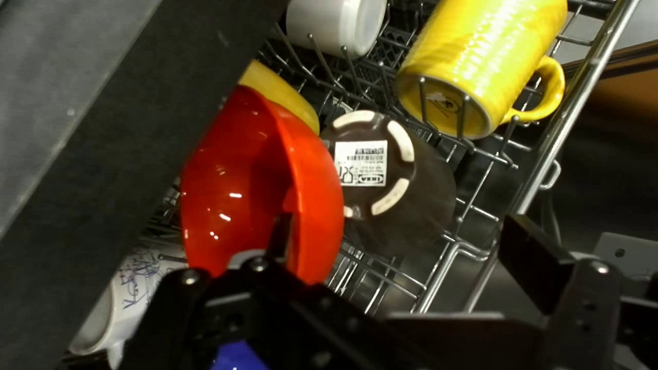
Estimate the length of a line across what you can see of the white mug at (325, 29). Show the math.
Actual size: about 8.2 cm
Endpoints: (286, 29), (380, 29)
Size in pixels = 380 - 286 = 94 px
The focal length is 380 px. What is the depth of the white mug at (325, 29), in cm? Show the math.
Depth = focal length * actual size / size in pixels = 380 * 8.2 / 94 = 33.1 cm
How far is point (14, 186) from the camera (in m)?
0.087
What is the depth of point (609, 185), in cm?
38.6
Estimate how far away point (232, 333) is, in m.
0.112
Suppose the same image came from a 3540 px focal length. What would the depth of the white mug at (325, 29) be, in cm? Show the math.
Depth = focal length * actual size / size in pixels = 3540 * 8.2 / 94 = 308.8 cm
